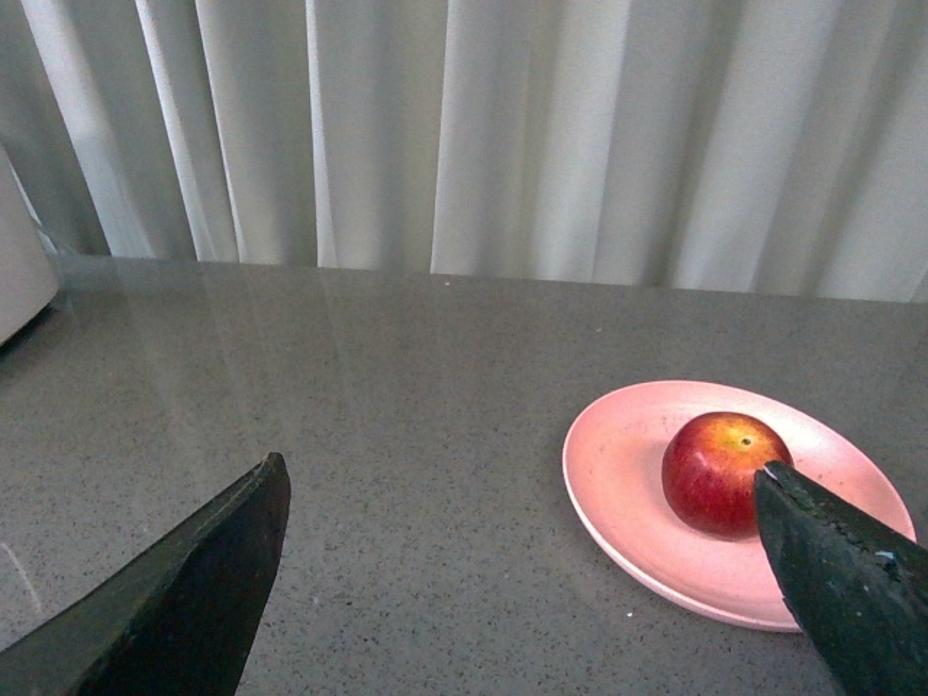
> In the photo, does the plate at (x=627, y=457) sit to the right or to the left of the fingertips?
right
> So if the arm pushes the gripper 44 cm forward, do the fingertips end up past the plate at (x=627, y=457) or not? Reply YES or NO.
YES
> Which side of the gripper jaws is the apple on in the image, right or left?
right
